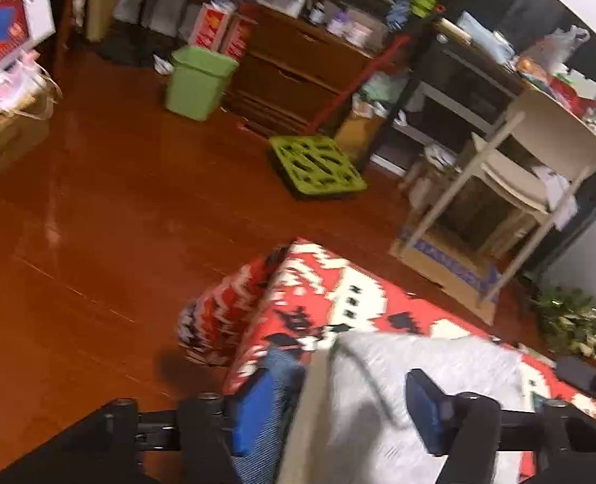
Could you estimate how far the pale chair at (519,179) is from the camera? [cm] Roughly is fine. 125
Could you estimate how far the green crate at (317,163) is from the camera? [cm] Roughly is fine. 147
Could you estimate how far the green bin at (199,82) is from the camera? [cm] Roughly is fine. 141
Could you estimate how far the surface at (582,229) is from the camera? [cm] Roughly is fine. 139
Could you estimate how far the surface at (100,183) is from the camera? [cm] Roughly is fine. 108
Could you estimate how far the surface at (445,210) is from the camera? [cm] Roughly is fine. 166
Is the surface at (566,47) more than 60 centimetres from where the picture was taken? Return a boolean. true
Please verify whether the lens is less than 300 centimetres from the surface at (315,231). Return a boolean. true
